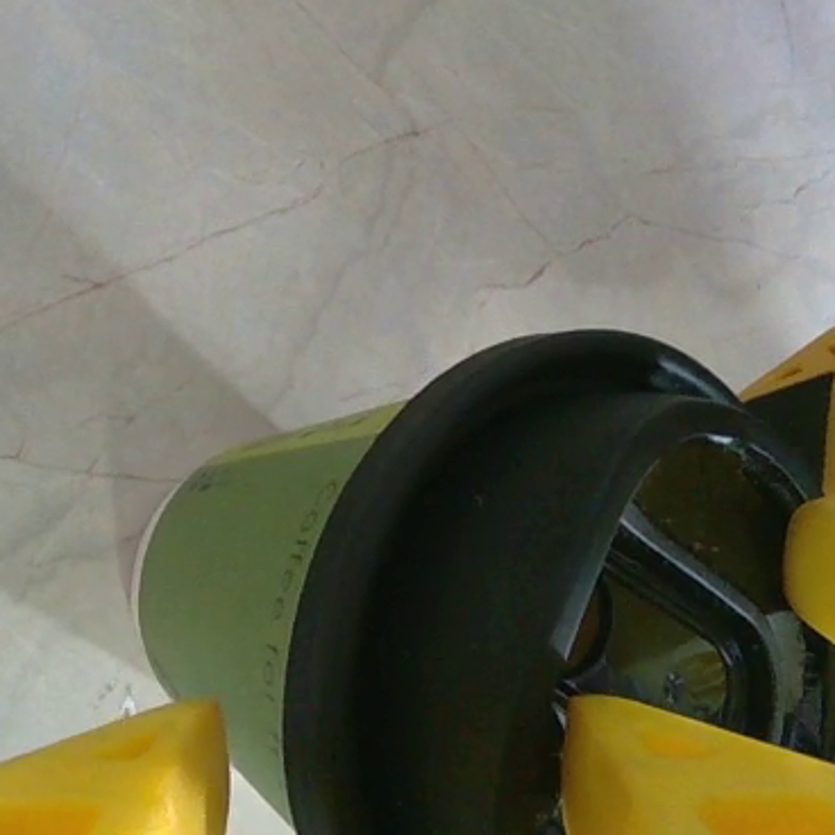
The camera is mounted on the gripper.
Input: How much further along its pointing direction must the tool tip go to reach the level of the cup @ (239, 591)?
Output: 1.8 in.
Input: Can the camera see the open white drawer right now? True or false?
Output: False.
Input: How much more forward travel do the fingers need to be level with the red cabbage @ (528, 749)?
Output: No red cabbage in this image.
